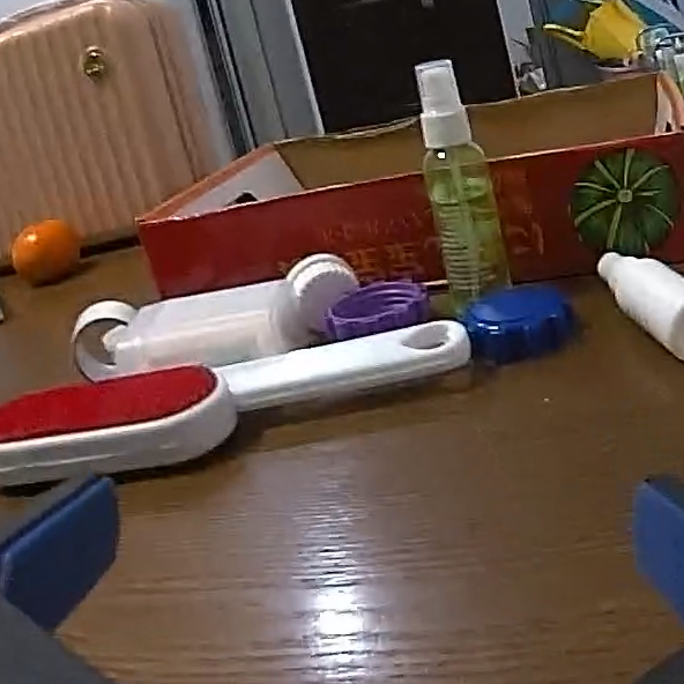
[request] width of the ridged blue cap? [mm]
[reply] 48 millimeters
[request] I'd like the distance from the camera to the ridged blue cap. [mm]
[reply] 380 millimeters
